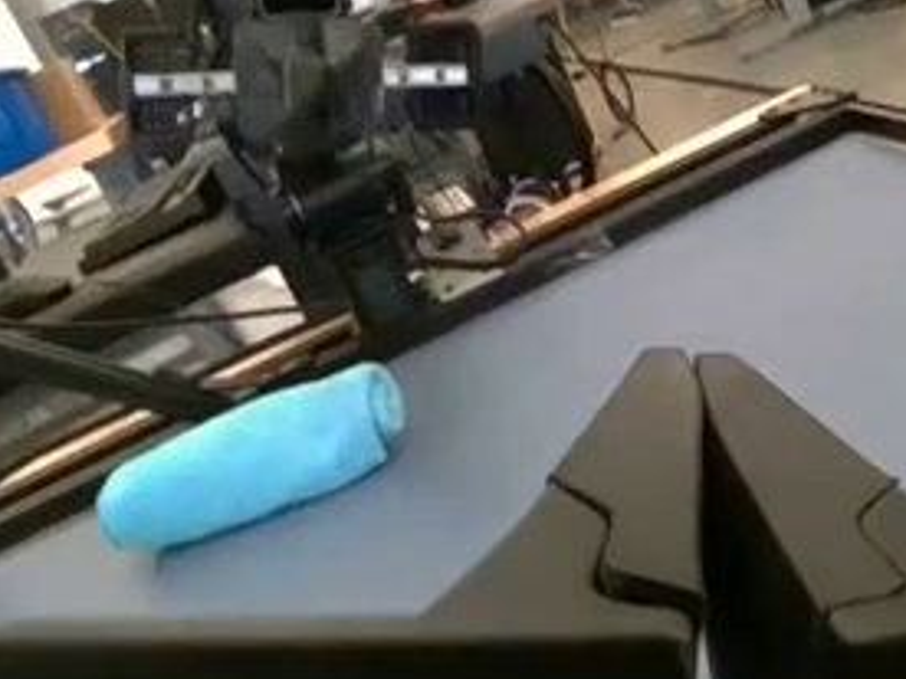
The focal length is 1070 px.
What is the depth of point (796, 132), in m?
0.862
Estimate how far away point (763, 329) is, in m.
0.589
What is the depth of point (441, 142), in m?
0.645
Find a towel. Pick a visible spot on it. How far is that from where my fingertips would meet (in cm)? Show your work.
Where the fingertips would meet: pixel (678, 399), depth ≈ 10.9 cm
Towel: pixel (303, 441), depth ≈ 60.4 cm
Forward = object depth - fingertip depth = 60.4 - 10.9 = 49.5 cm
Right of the fingertips ≈ -16.5 cm
Down from the fingertips ≈ 10.9 cm
Distance = sqrt(forward^2 + right^2 + down^2) = sqrt(49.5^2 + (-16.5)^2 + 10.9^2) = 53.3 cm
